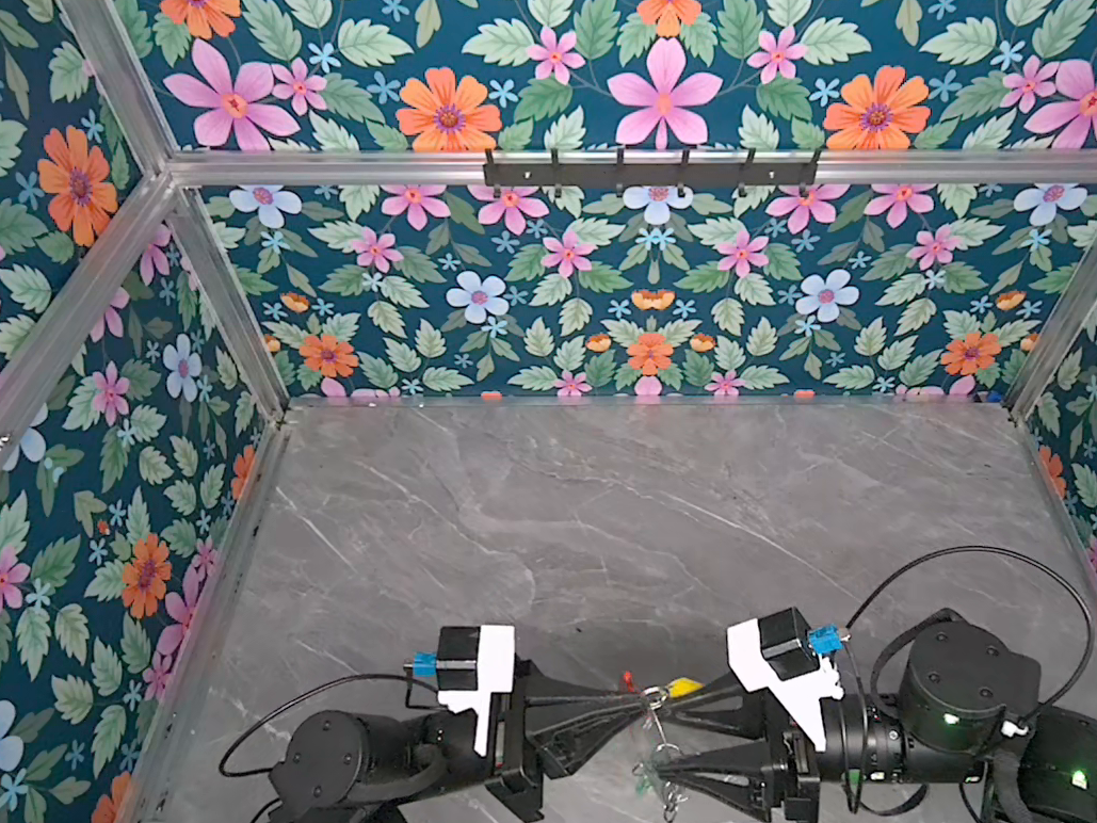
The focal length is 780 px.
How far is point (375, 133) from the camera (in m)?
0.93
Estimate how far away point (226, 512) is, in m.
1.15
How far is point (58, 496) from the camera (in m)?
0.80
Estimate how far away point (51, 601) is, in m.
0.80
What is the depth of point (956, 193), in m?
1.00
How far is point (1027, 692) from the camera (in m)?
0.43
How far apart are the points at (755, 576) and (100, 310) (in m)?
0.84
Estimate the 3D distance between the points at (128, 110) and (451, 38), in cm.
37.8
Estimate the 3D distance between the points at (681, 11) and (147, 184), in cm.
65.0
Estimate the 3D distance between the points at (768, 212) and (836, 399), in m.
0.36
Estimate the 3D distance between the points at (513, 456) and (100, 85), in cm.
65.2
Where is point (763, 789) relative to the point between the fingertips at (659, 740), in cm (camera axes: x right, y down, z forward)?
6.5, 2.1, -3.0
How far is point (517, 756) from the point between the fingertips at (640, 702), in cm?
8.8
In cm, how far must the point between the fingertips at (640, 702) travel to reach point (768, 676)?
10.1
